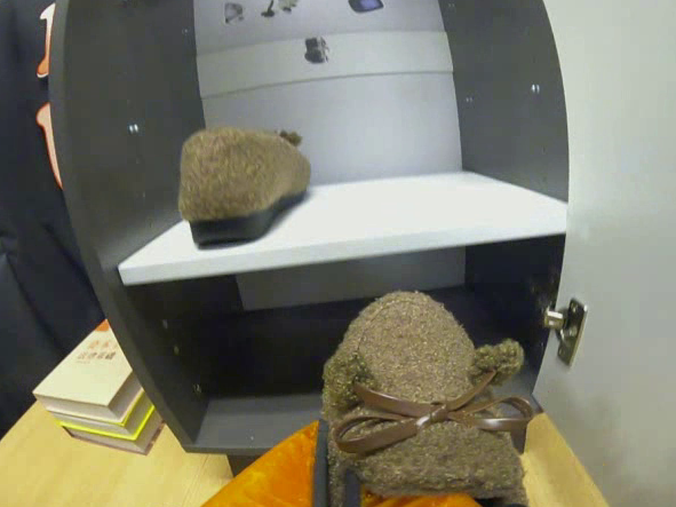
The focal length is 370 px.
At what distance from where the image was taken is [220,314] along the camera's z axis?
0.426 m

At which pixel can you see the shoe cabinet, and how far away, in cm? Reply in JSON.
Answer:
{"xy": [100, 129], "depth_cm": 21.9}

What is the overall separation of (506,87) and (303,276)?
36.6 cm

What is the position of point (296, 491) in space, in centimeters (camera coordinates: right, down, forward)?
(-1.2, 8.0, 8.9)

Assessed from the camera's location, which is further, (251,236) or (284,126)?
(284,126)

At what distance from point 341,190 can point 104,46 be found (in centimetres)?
29.8

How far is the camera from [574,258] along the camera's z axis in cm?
22.9

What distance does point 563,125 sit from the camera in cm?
24.6

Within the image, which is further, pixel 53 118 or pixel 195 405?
pixel 195 405

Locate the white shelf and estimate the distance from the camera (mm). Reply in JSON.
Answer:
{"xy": [397, 227], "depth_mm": 243}

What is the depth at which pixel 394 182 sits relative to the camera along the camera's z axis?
44.2cm

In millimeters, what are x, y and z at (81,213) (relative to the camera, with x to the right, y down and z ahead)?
(-166, -32, 202)

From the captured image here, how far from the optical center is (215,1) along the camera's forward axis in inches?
15.36

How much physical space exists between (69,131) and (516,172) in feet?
1.280

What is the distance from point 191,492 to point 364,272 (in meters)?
0.387

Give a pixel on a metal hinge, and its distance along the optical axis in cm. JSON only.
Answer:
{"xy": [569, 324], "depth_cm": 23.9}

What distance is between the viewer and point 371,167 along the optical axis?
1.592 feet

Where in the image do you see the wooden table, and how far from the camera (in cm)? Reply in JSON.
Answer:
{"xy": [77, 496], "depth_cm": 27.0}

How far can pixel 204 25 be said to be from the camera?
0.401 meters

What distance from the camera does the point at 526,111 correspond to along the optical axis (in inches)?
11.67

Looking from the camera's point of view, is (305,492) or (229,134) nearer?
(305,492)
